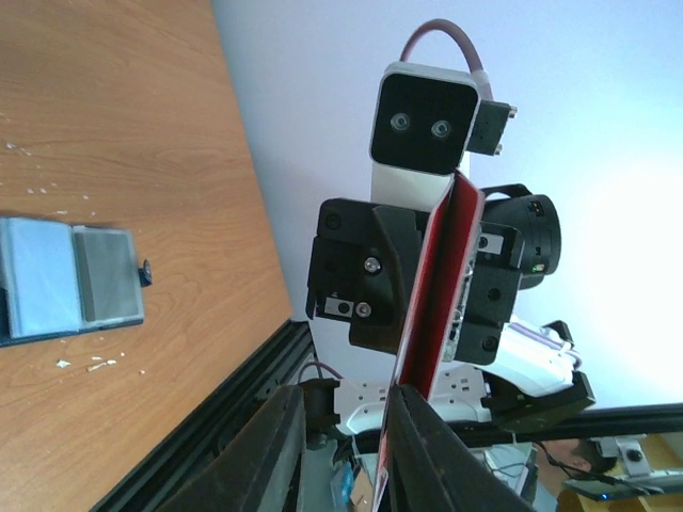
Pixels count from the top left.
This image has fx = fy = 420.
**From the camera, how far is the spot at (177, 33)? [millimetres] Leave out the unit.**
652

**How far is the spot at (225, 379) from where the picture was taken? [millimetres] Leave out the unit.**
589

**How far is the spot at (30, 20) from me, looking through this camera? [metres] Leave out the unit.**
0.401

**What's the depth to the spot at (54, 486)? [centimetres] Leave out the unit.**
33.3

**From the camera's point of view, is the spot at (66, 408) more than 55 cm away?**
No.

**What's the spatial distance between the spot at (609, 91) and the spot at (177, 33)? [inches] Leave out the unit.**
28.6

